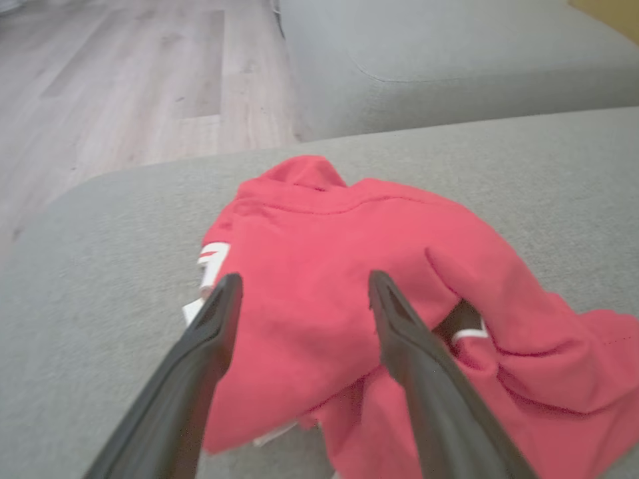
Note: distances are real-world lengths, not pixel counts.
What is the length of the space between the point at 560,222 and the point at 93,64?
184.1cm

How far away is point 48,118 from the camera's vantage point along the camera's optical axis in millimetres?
1104

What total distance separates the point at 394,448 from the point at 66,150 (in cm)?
124.1

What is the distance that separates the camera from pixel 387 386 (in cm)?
11.6

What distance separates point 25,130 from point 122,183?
1160mm

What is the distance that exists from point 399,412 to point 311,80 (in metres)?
0.762

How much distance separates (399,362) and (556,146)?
1.048 feet

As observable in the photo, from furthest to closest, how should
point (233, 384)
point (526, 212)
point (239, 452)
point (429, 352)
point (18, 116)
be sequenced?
point (18, 116) → point (526, 212) → point (239, 452) → point (233, 384) → point (429, 352)

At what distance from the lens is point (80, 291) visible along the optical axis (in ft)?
0.702

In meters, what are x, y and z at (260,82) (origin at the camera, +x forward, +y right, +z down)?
(1.230, -0.222, -0.588)

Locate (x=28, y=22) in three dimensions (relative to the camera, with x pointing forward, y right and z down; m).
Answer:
(1.913, -1.834, -1.376)

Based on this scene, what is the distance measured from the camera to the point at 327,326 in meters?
0.121

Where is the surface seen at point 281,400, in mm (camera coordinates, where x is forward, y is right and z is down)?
(117, -14, 60)

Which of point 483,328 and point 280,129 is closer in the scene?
point 483,328

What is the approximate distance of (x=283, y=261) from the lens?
0.158m

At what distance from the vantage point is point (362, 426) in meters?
0.116

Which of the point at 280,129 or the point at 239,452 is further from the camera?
the point at 280,129

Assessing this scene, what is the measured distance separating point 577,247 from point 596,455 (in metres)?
0.131

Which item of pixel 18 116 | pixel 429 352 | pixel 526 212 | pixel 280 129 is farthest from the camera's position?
pixel 18 116

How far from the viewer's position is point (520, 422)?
119mm

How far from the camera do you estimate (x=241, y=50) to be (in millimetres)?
1453

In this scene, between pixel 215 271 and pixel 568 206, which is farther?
pixel 568 206

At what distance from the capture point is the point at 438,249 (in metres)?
0.121
